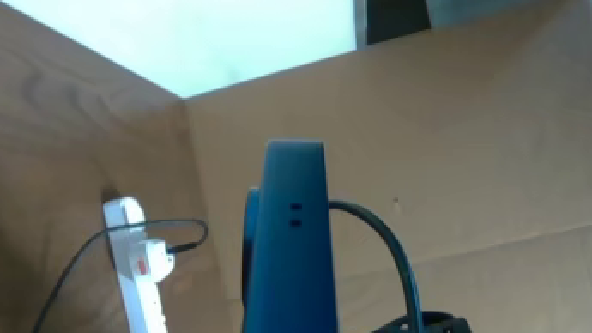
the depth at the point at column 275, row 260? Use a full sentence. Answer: Relative to the camera, the point at column 275, row 260 sits at a depth of 0.092 m.
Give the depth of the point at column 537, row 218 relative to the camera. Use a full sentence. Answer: In this image, the depth of the point at column 537, row 218 is roughly 0.983 m.
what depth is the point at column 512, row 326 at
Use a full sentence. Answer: The z-distance from the camera to the point at column 512, row 326 is 0.979 m.
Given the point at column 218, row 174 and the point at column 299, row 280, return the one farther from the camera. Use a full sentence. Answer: Depth comparison of the point at column 218, row 174 and the point at column 299, row 280: the farther is the point at column 218, row 174.
